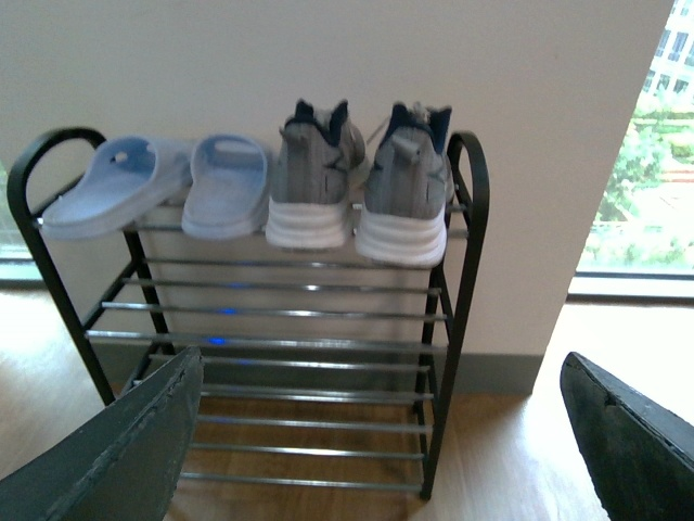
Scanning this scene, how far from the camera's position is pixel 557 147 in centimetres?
52.8

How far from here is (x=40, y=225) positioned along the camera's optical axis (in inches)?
16.70

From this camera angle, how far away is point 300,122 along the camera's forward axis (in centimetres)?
37.3

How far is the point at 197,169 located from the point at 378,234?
21.5 cm

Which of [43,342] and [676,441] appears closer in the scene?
[676,441]

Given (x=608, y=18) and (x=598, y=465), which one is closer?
(x=598, y=465)

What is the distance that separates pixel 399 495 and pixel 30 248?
610mm

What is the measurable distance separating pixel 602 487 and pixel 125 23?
0.564 m

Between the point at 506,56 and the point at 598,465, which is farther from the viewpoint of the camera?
the point at 506,56

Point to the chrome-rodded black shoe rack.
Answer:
(313, 314)

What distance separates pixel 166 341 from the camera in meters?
0.675

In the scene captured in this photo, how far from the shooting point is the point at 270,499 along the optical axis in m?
0.678

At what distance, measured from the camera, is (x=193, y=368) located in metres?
0.093

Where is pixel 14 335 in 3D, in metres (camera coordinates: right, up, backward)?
(-0.774, -0.163, -0.994)

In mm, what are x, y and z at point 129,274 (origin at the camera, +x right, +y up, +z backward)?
(-314, -12, -620)

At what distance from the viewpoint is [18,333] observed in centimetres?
100.1

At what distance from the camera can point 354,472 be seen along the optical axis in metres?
0.713

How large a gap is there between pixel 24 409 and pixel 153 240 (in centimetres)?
48.7
